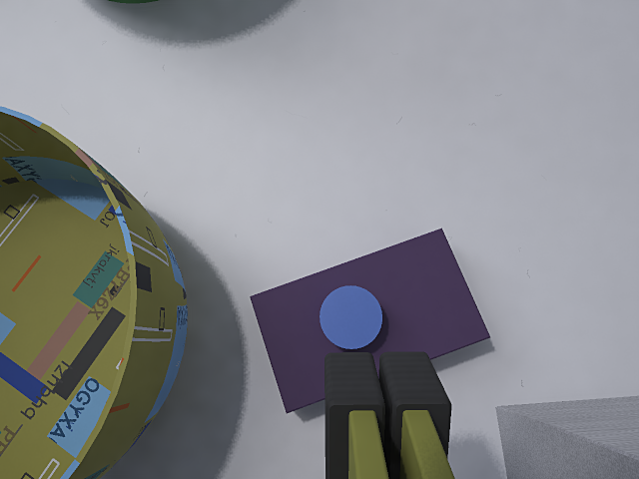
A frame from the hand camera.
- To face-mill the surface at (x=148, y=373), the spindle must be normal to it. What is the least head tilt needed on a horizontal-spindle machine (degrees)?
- Approx. 1°.
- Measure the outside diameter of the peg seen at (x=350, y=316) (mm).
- Approx. 19 millimeters.
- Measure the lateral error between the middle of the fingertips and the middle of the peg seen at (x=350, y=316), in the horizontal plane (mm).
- Approx. 20 millimeters.
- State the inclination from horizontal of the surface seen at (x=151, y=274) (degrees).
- Approx. 89°.
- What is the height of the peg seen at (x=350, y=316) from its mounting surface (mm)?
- Approx. 7 millimeters.
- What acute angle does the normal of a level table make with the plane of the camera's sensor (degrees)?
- Approx. 76°.
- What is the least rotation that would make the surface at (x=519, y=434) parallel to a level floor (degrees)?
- Approx. 90°.
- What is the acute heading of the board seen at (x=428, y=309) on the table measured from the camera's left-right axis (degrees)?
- Approx. 20°.
